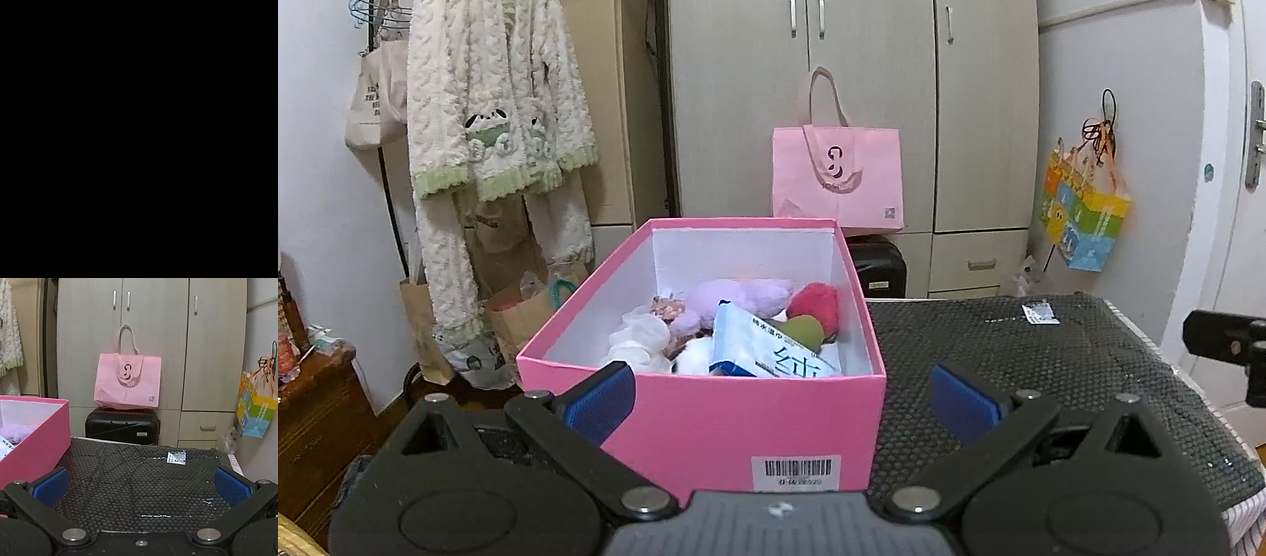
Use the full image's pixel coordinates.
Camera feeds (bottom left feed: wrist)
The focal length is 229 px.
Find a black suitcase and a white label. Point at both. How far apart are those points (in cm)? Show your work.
Black suitcase: pixel (121, 427), depth ≈ 106.1 cm
White label: pixel (176, 458), depth ≈ 49.4 cm
Difference in the image plane ≈ 17.5 cm
Depth difference = 106.1 - 49.4 = 56.7 cm
Straight-line distance = √(difference in the image plane² + depth difference²) = √(17.5² + 56.7²) = 59.3 cm
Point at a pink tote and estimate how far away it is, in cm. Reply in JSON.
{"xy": [129, 379], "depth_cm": 109.6}
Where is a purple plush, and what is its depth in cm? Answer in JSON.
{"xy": [17, 431], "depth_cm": 42.1}
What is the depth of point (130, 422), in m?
1.060
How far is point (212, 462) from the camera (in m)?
0.484
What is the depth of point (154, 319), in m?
1.107
